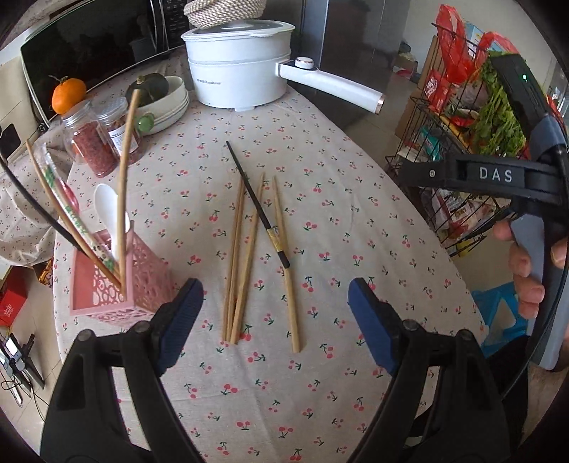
As for the spot at (107,212) and the spot at (414,64), the farther away is the spot at (414,64).
As for the spot at (349,151) and the spot at (207,399), the farther away is the spot at (349,151).
As for the spot at (338,239) and the spot at (317,384), the farther away is the spot at (338,239).
The Euclidean distance from the spot at (207,399) to the spot at (414,64) measures 274.8 cm.
